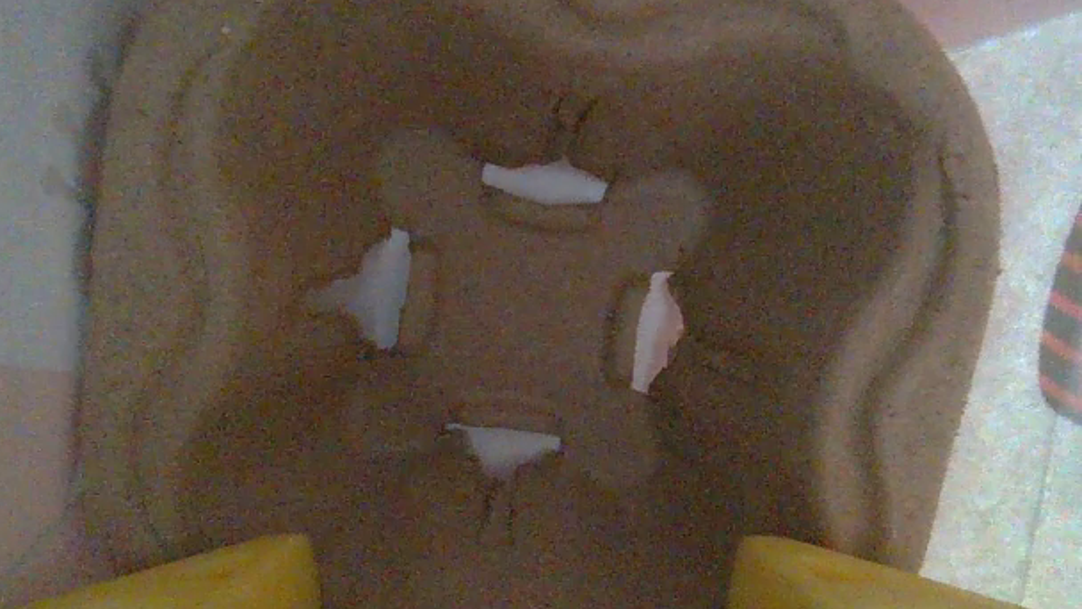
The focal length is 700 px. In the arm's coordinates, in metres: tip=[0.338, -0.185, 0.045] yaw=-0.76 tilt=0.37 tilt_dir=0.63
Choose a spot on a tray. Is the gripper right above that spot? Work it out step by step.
Tray: at (531, 317)
Going straight down, the gripper lands at: (513, 508)
Error right in the picture ~ 0.004 m
Error up in the picture ~ 0.030 m
Picture right, in the arm's axes = (cos(yaw), sin(yaw)) = (cos(-0.76), sin(-0.76)) = (0.725, -0.689)
Picture up, in the arm's axes = (-sin(yaw), cos(yaw)) = (0.689, 0.725)
Move = error right * picture right + error up * picture up = 0.004 * (0.725, -0.689) + 0.030 * (0.689, 0.725) = (0.024, 0.019) m
Goal = tip + move = (0.338, -0.185) + (0.024, 0.019) = (0.362, -0.166) m
Distance to move = sqrt(0.024**2 + 0.019**2) = 0.031 m
Lined up (within 0.02 m)? 0.031 >= 0.02, so no
